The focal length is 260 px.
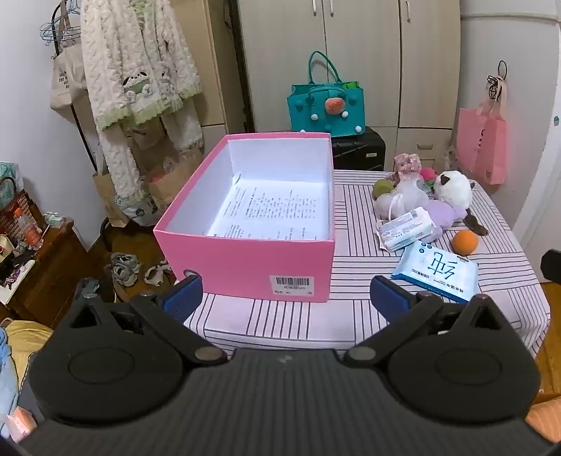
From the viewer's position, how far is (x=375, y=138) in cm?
99.0

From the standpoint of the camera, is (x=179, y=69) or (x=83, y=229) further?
(x=83, y=229)

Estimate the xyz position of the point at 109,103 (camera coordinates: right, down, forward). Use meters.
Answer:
(-0.559, -0.362, 0.648)

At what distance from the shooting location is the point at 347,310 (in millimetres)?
292

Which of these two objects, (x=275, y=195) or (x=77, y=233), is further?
(x=77, y=233)

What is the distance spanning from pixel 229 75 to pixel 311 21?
514 mm

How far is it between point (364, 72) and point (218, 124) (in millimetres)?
750

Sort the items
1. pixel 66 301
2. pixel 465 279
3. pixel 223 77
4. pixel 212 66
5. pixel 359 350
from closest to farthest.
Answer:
1. pixel 359 350
2. pixel 465 279
3. pixel 66 301
4. pixel 212 66
5. pixel 223 77

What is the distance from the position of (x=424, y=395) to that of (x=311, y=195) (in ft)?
1.46

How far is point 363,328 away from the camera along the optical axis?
27.1 centimetres

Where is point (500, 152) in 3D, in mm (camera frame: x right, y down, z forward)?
(803, -235, 698)

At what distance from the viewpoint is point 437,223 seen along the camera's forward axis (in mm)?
353

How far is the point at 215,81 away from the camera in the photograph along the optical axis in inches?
43.57

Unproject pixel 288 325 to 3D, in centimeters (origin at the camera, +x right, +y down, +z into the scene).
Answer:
(0.6, 12.6, 28.5)

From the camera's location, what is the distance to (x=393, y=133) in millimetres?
1154

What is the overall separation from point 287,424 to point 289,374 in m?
0.01

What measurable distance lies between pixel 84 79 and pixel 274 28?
0.85 meters

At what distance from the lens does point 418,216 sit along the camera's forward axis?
0.34 meters

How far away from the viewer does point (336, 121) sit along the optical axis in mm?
946

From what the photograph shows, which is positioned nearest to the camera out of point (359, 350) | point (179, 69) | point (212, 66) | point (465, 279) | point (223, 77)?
point (359, 350)

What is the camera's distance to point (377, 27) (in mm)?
842

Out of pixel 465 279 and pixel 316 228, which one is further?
pixel 316 228

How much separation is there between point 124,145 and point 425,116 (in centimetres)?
133.0
